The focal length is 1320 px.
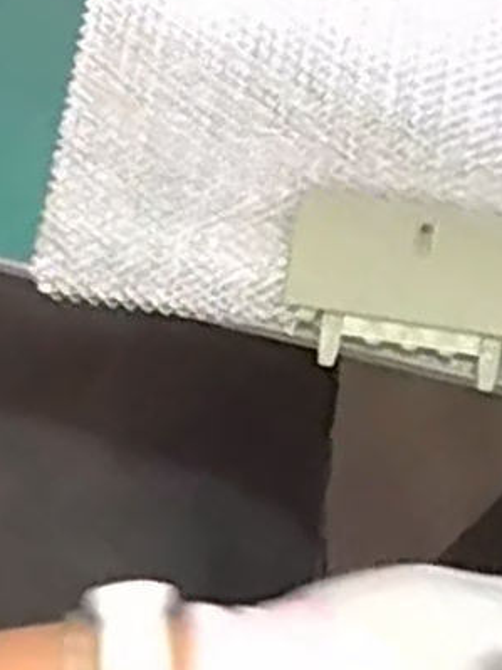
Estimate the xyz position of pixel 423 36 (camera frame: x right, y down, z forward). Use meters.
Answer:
(0.059, -0.103, 0.447)

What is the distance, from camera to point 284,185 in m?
0.441

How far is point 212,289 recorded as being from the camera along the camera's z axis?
438 millimetres

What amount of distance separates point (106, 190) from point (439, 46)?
12.3 cm

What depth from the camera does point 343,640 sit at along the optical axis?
1.406 ft

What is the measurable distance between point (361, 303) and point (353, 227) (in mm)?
26

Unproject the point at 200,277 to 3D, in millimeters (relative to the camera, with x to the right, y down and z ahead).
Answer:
(-16, -19, 438)

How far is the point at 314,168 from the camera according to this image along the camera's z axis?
1.448 ft

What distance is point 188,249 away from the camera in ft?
1.441

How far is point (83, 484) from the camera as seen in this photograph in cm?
59.3

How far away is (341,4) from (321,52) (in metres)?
0.019

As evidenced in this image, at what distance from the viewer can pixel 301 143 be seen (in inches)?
17.48

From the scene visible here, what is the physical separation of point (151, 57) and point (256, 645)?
198mm

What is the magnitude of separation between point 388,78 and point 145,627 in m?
0.197

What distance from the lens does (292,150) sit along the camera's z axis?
0.443 metres

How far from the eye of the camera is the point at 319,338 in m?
0.431

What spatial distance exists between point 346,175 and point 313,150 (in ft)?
0.048

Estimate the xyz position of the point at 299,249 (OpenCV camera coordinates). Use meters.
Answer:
(0.016, -0.028, 0.436)
